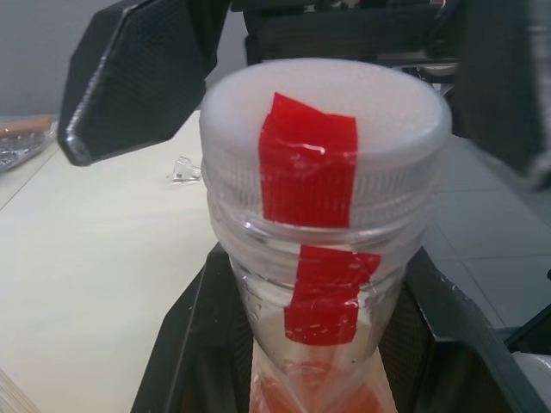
Operator: Estimate how far from the lens the spot at pixel (127, 147) is. Reply in plain English.
Robot: It's roughly 6.3 cm from the lens.
Operator: What's the distance from my viewpoint to the spot at pixel (232, 401)? Reply in plain English.
Robot: 6.2 cm, roughly.
Operator: How far is it from the spot at pixel (182, 342) over to the spot at pixel (127, 147)? Reply in plain English.
Robot: About 3.6 cm.
Operator: Roughly how far is the spot at pixel (355, 391) from the spot at pixel (141, 25) in the actual scene? Reply in plain English.
Robot: About 8.4 cm apart.
